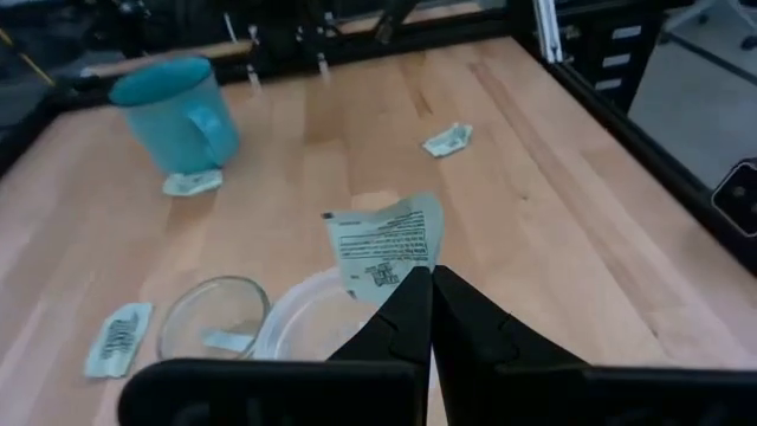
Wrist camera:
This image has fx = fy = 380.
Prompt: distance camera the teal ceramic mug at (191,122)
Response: 38.1 centimetres

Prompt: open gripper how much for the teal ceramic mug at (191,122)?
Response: 9.2 centimetres

